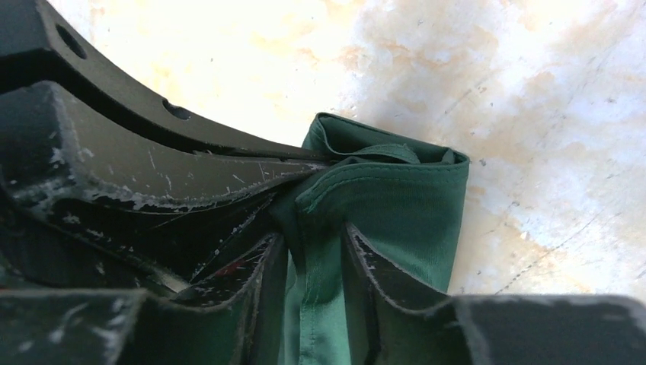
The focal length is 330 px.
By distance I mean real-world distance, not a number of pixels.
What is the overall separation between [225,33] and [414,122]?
13.0 centimetres

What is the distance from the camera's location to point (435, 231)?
14.4 centimetres

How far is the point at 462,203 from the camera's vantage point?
142 millimetres

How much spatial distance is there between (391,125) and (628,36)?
9.3cm

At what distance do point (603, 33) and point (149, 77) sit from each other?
0.26 m

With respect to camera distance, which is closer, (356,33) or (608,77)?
(608,77)

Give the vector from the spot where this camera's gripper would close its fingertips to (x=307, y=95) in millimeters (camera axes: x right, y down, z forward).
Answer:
(-5, -70, 32)

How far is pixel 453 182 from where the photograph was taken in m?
0.14

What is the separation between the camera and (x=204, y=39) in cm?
21.0

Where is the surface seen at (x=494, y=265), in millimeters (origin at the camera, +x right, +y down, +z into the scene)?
(77, 36, 147)

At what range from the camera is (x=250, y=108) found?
0.20 meters

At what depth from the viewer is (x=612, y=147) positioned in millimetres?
125

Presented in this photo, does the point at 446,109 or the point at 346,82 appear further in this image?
the point at 346,82

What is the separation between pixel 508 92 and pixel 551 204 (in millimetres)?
50

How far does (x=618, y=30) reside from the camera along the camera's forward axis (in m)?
0.12

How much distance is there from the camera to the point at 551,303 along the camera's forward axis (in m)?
0.03

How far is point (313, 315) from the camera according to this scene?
0.17 meters

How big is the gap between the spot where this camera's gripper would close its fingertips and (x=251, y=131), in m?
0.08

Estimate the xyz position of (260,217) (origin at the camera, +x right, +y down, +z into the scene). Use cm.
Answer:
(-2.5, 1.3, 12.9)

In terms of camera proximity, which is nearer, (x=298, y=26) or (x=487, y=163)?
(x=487, y=163)

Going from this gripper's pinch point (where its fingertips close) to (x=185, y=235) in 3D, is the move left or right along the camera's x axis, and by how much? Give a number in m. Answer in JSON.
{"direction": "left", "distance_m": 0.040}

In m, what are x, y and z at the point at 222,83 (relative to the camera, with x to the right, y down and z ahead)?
(-0.064, -0.064, 0.206)

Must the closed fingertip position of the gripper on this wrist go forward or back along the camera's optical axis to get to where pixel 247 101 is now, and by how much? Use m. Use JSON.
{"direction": "forward", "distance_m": 0.050}

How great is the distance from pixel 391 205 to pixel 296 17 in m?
0.12

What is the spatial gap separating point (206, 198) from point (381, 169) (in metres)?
0.07
